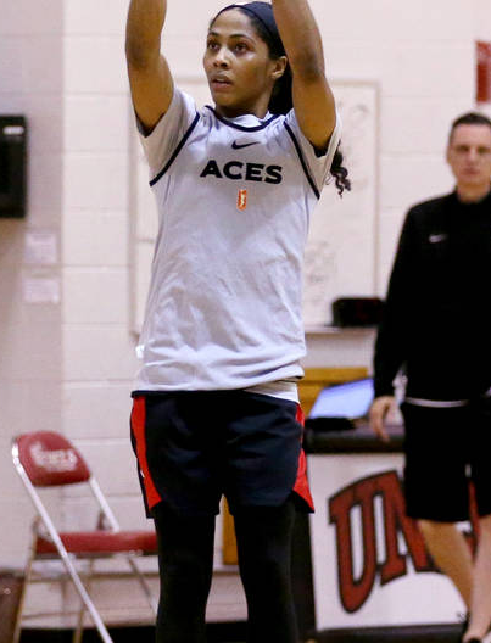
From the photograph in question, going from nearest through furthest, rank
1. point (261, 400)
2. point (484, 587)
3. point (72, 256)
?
point (261, 400)
point (484, 587)
point (72, 256)

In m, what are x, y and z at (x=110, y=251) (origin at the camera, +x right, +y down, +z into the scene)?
(-0.60, -0.31, 19.16)

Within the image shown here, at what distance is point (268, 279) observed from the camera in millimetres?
8127

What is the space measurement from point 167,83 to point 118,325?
11.0 metres

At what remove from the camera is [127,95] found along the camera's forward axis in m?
19.2

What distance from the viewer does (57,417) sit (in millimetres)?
19039

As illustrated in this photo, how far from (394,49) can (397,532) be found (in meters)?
3.23

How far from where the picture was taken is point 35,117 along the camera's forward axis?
19.2 meters

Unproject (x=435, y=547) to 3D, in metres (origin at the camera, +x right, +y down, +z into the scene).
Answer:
(0.71, 0.84, 16.15)

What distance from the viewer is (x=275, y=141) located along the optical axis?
27.0ft

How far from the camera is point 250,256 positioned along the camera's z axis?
8.10 metres

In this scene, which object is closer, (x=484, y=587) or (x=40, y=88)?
(x=484, y=587)

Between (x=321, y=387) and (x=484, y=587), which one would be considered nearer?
(x=484, y=587)

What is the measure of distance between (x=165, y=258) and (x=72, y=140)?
10953 mm

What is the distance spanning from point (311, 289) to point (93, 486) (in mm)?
1615

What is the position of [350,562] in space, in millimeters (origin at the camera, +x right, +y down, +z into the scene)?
(420, 965, 17333)

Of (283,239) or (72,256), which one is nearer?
(283,239)

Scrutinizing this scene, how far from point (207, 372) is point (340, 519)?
9373 millimetres

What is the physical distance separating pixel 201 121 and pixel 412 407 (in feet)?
25.7

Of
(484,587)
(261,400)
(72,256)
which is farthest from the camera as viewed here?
(72,256)

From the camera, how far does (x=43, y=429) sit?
19.1m

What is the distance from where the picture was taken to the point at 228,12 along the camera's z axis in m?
8.27

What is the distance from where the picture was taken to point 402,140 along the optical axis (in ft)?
65.7
